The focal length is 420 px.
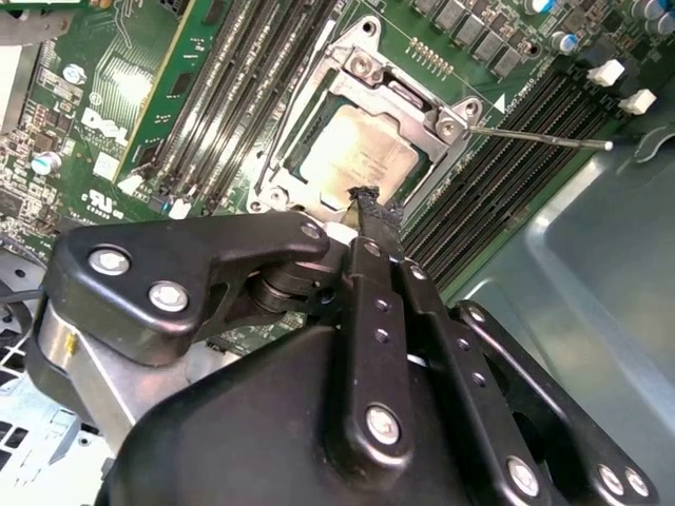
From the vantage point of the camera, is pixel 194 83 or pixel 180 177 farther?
pixel 180 177

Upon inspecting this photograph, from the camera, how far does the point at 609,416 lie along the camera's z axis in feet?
0.442

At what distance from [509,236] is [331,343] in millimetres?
162

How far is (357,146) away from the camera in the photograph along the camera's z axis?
0.184 meters

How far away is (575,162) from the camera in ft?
0.644

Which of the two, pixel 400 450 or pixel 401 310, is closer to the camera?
pixel 400 450

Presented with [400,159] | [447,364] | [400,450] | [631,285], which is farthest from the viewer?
[400,159]

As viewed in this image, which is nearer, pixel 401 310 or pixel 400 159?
pixel 401 310

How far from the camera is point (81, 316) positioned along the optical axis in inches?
2.68

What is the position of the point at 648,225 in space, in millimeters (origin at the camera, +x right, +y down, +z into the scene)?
(120, -10, 159)

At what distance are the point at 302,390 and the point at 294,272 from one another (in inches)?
1.64

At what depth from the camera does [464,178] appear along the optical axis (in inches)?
7.82

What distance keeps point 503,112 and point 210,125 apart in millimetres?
129

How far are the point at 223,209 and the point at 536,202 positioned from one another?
155 millimetres

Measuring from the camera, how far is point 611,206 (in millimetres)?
178

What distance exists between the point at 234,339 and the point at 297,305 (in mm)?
154

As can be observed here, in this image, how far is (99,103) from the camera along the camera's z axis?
0.180 meters

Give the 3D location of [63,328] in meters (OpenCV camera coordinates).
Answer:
(-0.046, 0.013, 0.071)

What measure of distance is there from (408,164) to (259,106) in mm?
70

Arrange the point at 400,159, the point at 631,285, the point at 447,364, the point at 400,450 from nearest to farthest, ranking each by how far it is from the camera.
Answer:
the point at 400,450 < the point at 447,364 < the point at 631,285 < the point at 400,159

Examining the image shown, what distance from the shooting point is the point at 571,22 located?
0.543 ft

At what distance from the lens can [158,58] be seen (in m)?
0.172

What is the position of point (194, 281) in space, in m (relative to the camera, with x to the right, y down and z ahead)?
(-0.026, 0.006, 0.077)
